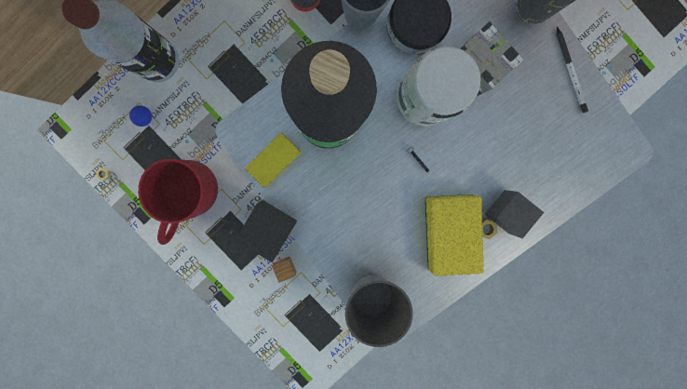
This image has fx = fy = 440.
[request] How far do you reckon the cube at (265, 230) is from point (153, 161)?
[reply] 203 mm
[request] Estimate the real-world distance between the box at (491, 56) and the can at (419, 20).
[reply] 108 mm
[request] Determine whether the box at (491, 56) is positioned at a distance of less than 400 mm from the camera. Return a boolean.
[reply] false
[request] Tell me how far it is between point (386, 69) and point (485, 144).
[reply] 181 mm
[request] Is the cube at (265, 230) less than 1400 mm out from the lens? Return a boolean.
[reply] true
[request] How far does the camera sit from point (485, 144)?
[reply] 644 mm
